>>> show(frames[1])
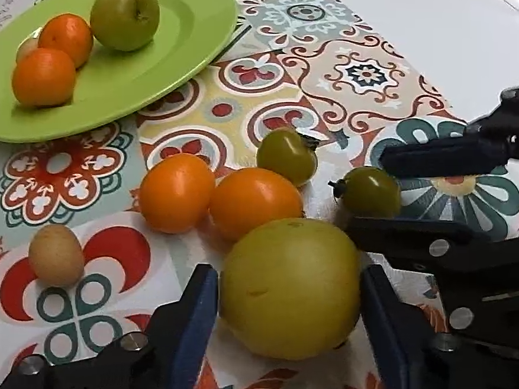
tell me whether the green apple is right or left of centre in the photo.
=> left
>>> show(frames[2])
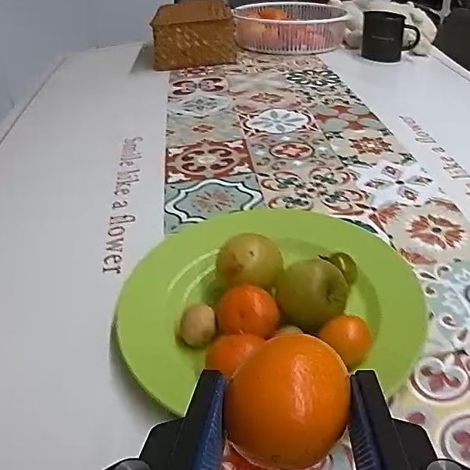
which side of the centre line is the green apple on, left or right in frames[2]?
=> right
